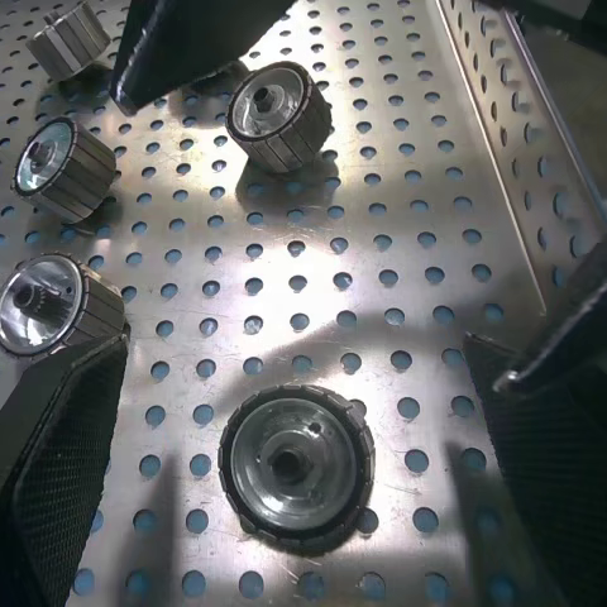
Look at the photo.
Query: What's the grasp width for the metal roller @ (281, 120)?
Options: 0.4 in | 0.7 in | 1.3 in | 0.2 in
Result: 1.3 in
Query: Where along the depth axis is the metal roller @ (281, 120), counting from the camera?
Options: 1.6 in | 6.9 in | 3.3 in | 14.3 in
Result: 6.9 in
